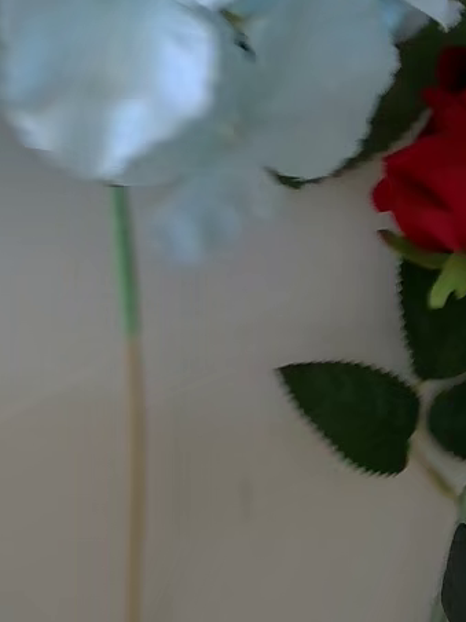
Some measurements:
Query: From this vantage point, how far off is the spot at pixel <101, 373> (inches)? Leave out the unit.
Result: 7.4
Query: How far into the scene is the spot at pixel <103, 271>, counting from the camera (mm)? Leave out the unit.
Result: 182
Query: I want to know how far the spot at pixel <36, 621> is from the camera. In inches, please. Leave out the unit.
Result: 7.9
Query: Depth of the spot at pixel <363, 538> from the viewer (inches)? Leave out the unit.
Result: 8.3
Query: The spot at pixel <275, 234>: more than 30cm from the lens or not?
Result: no
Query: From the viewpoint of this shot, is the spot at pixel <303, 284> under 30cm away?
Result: yes
